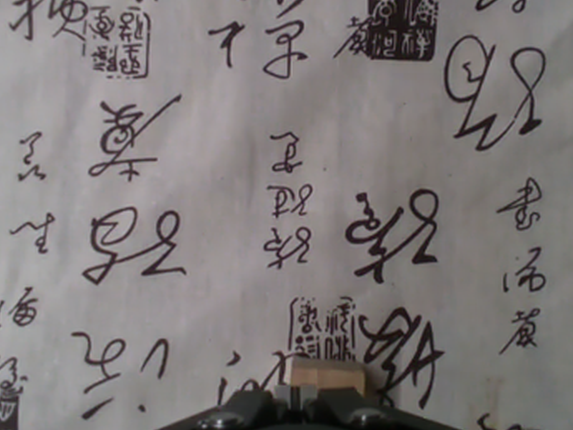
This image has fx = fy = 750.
Estimate depth: the spot at pixel [65, 289]. (Unit: centimetres) No need to be exact.
32 centimeters.
Determine whether the spot at pixel [151, 253] is positioned at a distance of less than 13 centimeters from the camera.
No.
What is the depth value of the spot at pixel [359, 58], in centimetres? No need to be exact.
32 centimeters.
Compute the depth of the spot at pixel [289, 278] in camera coordinates. (Unit: centimetres) No need to be exact.
31 centimeters.
What's the depth to the spot at pixel [489, 97], in centimetres? No need to be exact.
32 centimeters.
depth of the spot at pixel [455, 259]
(Unit: centimetres) No need to be exact.
31 centimeters.
depth of the spot at pixel [489, 231]
(Unit: centimetres) No need to be exact.
31 centimeters.
